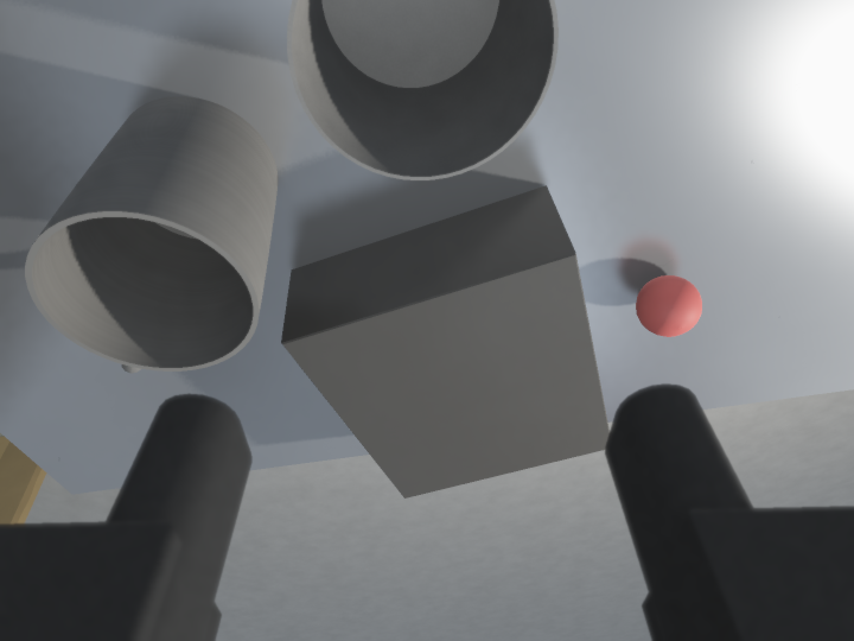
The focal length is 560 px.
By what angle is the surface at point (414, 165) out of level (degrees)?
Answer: 87
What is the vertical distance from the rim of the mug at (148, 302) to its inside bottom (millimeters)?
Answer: 92
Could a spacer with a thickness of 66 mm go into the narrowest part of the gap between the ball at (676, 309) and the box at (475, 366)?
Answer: no
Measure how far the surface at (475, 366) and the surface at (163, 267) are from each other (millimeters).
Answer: 176
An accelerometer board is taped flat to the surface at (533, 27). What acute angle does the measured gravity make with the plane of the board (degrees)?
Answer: 4
